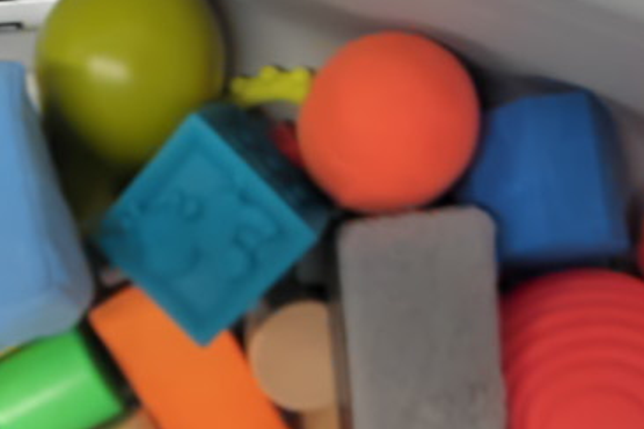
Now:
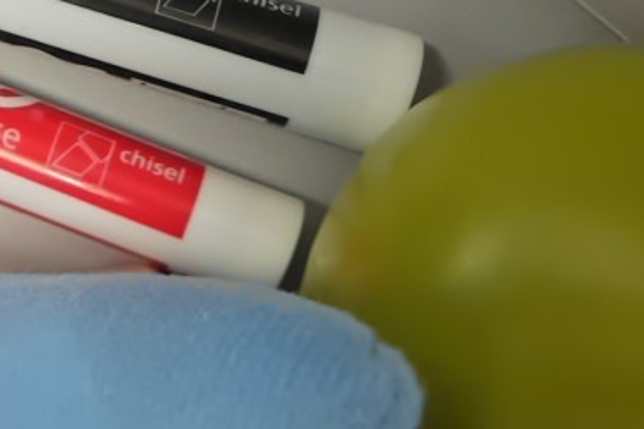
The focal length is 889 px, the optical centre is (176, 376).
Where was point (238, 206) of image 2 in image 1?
hidden
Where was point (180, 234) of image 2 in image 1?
out of view
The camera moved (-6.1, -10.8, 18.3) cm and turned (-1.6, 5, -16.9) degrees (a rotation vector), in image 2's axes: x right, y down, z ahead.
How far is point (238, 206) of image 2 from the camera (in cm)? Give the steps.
Match in image 1: hidden, so can't triangulate
Depth by eye ≈ 14.0 cm
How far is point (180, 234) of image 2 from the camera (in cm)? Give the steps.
Match in image 1: out of view, so can't triangulate
Depth by eye ≈ 14.1 cm
